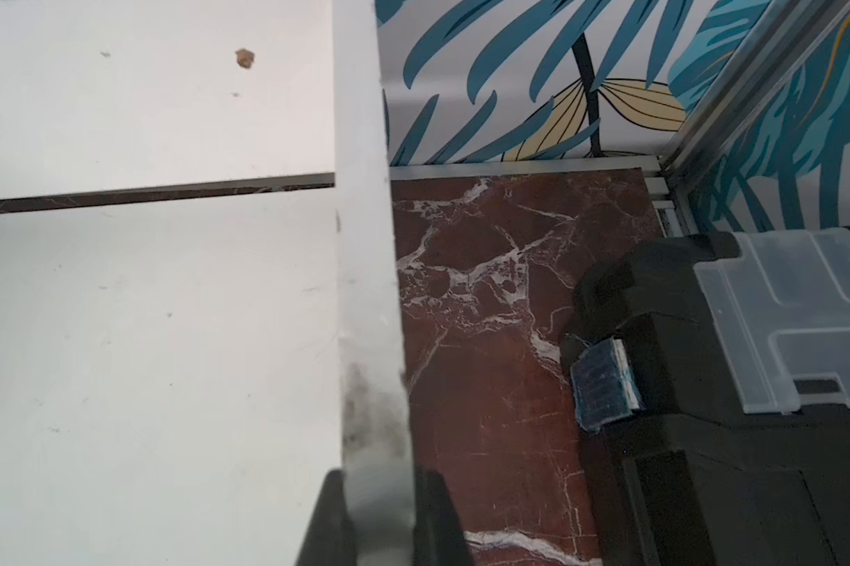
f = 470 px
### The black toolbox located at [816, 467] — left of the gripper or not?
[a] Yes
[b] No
[b]

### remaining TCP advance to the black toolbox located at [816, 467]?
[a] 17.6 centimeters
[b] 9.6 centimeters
[b]

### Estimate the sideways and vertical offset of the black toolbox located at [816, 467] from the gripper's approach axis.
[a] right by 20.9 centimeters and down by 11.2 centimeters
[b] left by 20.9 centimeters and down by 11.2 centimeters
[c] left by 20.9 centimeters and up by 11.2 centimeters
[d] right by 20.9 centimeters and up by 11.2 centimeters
[a]

